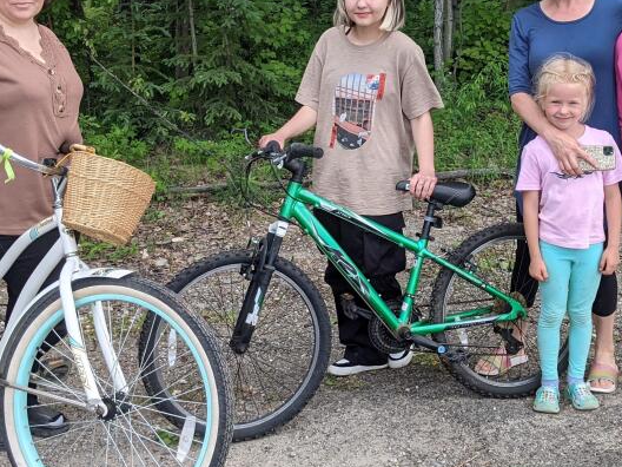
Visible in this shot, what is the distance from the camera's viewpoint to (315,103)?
4.11 meters

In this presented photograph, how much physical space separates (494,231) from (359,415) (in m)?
1.02

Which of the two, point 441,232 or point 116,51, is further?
point 116,51

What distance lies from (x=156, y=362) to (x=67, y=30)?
185 inches

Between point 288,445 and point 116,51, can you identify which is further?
point 116,51

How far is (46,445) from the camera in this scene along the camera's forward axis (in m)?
3.75

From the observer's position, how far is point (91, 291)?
3.03m

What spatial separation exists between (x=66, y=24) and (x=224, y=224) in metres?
2.24

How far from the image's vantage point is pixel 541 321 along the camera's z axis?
4055mm

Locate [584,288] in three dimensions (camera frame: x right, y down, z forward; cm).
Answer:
(118, 24, 400)

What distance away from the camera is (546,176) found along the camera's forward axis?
3.90 meters

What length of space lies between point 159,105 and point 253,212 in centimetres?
185

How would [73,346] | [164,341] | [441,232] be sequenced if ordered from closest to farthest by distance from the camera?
[73,346] < [164,341] < [441,232]

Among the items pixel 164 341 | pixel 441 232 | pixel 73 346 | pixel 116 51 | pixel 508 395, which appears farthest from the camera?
pixel 116 51

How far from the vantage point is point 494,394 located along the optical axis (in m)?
4.26

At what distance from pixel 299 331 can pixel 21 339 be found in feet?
4.22

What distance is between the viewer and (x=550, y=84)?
149 inches

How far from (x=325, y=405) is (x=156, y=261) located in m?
2.30

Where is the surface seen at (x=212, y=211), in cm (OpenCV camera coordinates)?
(-74, -16, 693)

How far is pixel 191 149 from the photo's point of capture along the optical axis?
305 inches

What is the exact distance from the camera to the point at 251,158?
12.2 feet

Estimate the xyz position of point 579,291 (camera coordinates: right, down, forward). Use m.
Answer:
(1.16, 0.25, 4.02)

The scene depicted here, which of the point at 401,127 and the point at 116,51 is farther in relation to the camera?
the point at 116,51
